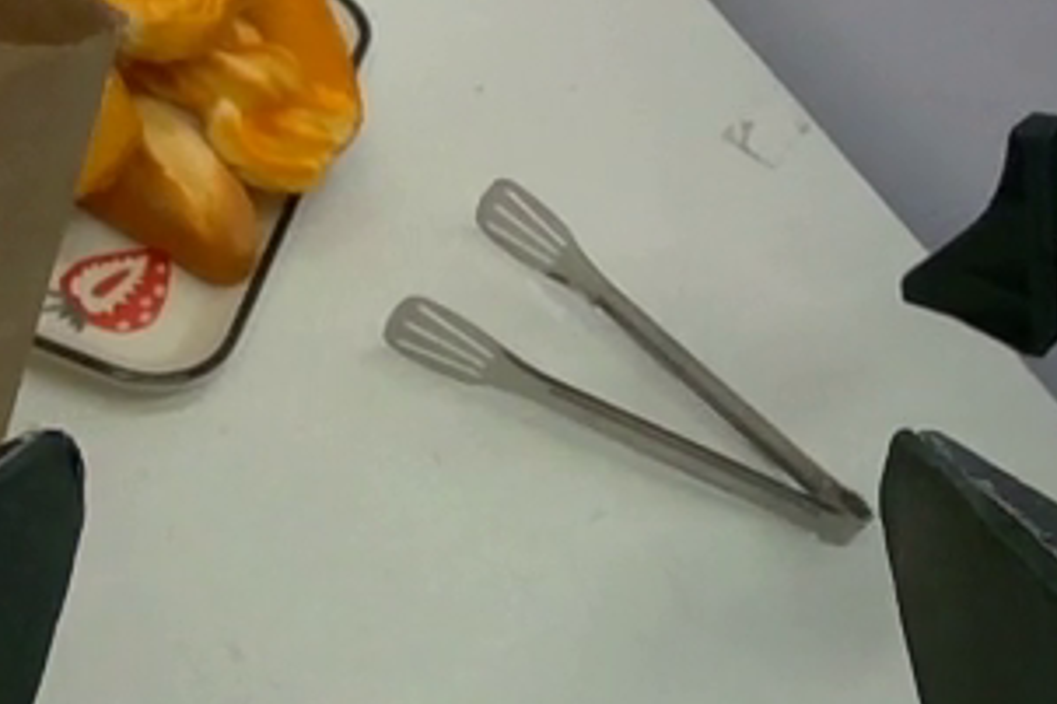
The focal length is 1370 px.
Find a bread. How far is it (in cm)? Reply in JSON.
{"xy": [173, 194], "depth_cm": 63.9}
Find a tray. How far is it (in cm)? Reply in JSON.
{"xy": [124, 316], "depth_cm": 62.2}
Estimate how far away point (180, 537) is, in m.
0.559
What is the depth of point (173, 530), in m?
0.560
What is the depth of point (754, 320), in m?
0.829
